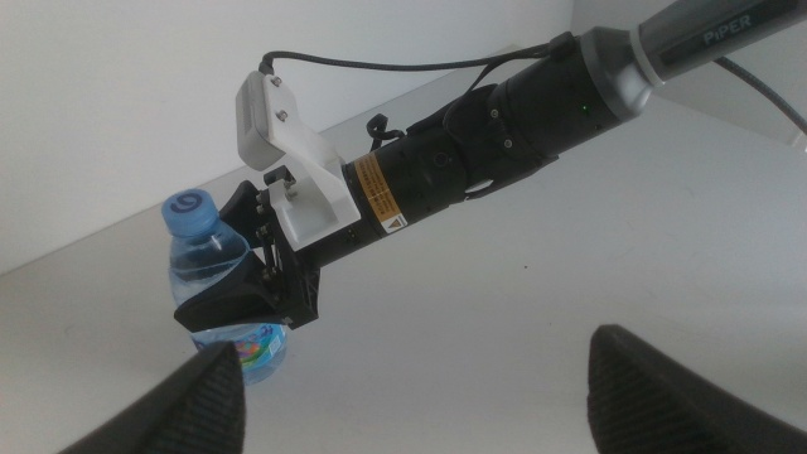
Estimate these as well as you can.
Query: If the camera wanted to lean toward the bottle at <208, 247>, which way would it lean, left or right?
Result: Left
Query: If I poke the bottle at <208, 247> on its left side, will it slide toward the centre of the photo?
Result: Yes
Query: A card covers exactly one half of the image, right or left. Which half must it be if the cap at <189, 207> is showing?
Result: Right
